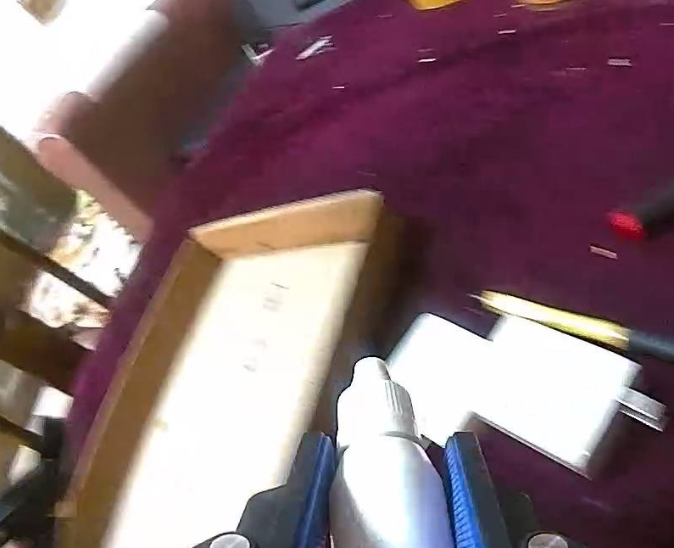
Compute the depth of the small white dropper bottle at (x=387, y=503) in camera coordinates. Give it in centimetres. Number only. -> 9.8
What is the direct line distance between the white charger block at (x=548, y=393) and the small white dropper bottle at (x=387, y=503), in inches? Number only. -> 4.1
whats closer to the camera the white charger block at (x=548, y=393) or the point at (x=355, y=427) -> point at (x=355, y=427)
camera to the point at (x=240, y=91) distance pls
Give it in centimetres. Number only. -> 72.3
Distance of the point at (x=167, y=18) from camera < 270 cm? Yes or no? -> Yes
